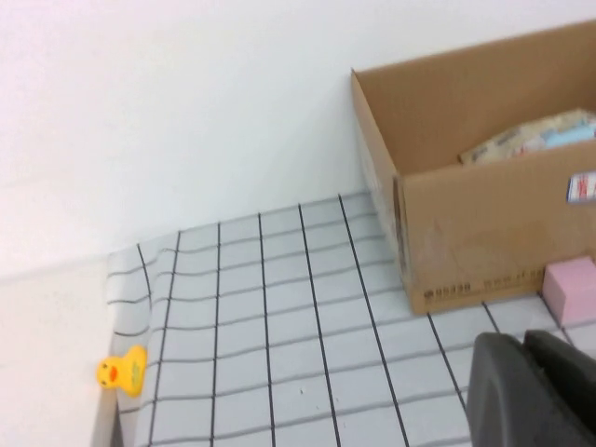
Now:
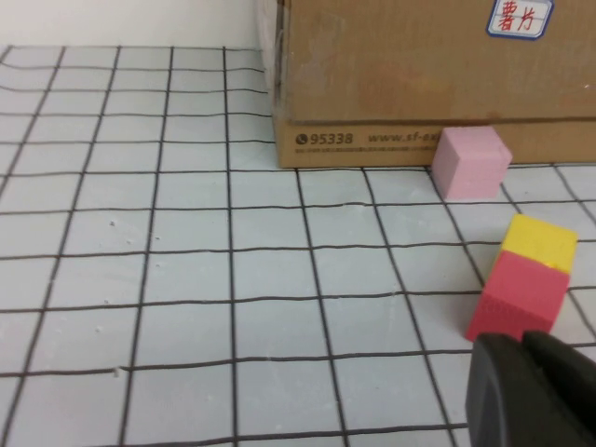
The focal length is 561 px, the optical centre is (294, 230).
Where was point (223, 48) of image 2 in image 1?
[339, 197]
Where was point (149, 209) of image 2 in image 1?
[324, 374]
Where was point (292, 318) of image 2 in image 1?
out of view
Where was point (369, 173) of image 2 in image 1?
[490, 307]
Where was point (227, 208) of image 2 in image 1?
[382, 361]
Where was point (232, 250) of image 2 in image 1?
[396, 403]
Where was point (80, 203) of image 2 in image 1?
[273, 376]
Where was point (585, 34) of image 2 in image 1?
out of view
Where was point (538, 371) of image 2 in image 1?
on the gripper
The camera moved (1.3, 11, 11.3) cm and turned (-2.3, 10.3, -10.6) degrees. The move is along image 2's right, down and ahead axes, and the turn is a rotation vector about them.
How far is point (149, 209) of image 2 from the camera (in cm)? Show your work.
Match in image 1: (324, 374)
Lens distortion: small
Corrected for the turn = (324, 374) rotated by (2.3, -10.3, 10.6) degrees = (198, 345)
Shift in y = 345 - 209 = 136 px
Pixels from centre = 345 - 230 = 115 px
Depth = (focal length × move down - pixels from centre × move ahead) / shift = (561 × 11 - 115 × 11.3) / 136 = (6171 - 1299.5) / 136 = 4871.5 / 136 = 35.8 cm
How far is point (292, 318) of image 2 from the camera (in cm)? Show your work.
Match in image 1: out of view, so can't triangulate
Estimated depth ≈ 30.4 cm
